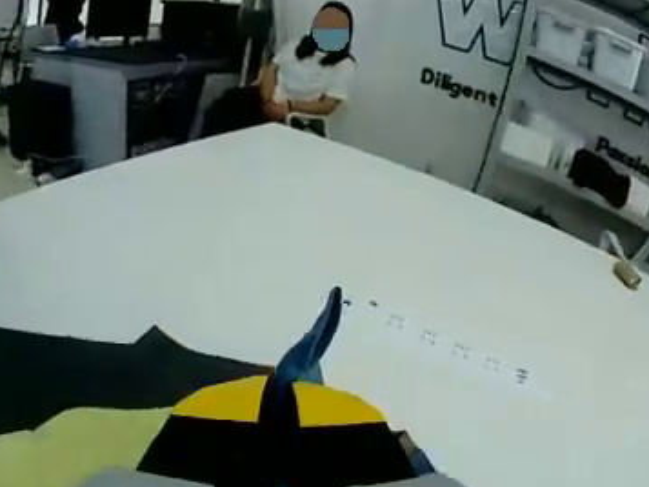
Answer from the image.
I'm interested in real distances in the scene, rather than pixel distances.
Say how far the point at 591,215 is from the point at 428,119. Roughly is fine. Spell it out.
One hundred twenty-seven centimetres
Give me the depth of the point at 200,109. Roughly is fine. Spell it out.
Two hundred twenty centimetres
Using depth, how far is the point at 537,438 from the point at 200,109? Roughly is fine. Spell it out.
Two hundred thirty-seven centimetres
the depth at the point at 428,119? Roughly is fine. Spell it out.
Two hundred forty centimetres
